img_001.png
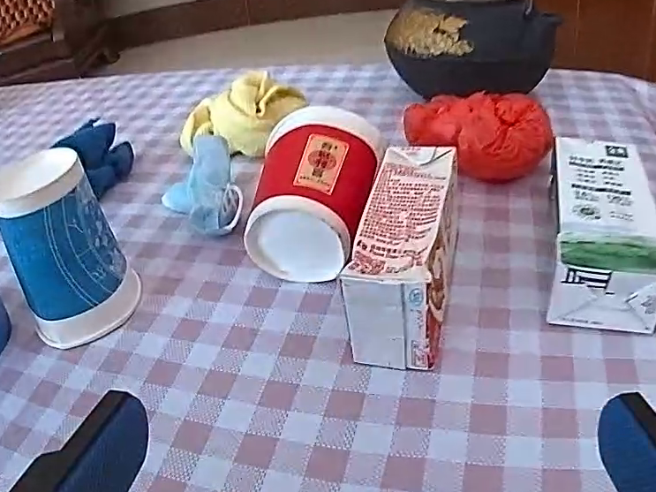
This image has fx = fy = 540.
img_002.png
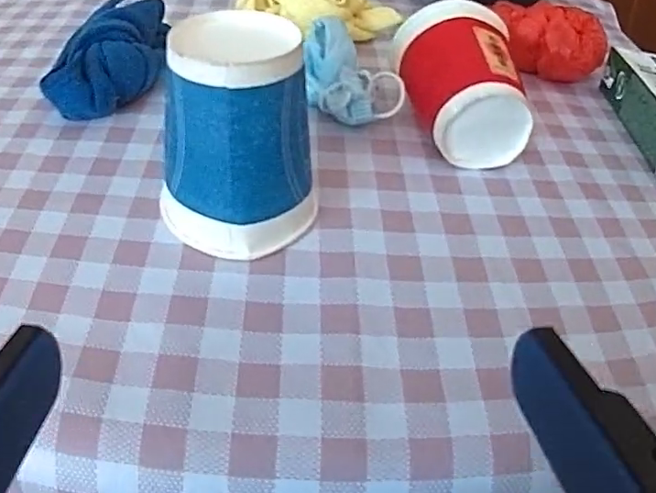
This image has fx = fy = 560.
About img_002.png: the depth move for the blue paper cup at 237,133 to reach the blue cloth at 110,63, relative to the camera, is farther
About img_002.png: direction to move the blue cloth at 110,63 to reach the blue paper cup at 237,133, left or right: right
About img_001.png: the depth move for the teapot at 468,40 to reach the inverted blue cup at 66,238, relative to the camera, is closer
